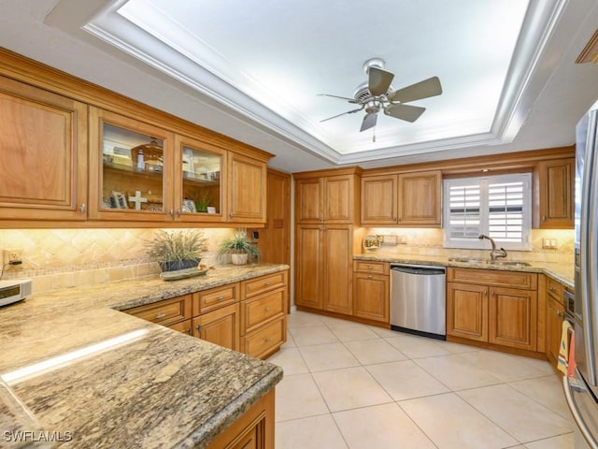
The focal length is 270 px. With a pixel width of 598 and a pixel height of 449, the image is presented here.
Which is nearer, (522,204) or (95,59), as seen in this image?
(95,59)

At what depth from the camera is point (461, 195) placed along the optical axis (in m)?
3.59

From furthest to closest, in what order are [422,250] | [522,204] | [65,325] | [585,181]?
[422,250], [522,204], [65,325], [585,181]

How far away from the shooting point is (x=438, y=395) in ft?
7.12

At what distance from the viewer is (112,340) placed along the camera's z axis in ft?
3.33

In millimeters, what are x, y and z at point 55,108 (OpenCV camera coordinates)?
(-1422, -674, 1556)

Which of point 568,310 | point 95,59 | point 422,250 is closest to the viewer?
point 95,59

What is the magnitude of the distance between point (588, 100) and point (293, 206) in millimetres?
3331

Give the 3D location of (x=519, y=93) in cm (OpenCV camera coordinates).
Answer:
(154, -92, 186)

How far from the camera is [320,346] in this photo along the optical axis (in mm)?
3049

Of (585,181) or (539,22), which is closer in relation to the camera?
(585,181)

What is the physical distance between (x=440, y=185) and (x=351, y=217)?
1224 millimetres

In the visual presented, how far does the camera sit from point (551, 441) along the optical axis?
5.57 feet

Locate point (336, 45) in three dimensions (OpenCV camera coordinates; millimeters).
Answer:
(250, -1184, 1762)

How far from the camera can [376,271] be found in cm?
367

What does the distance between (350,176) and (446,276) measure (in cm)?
179

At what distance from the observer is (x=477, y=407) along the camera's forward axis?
6.65ft

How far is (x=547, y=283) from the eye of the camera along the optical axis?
266 cm

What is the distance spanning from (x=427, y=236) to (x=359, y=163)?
1454 millimetres

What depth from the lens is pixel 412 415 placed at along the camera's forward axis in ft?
6.36

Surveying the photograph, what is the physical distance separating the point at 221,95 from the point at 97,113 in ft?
2.63

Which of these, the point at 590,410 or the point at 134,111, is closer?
the point at 590,410

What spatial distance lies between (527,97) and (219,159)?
8.19 feet
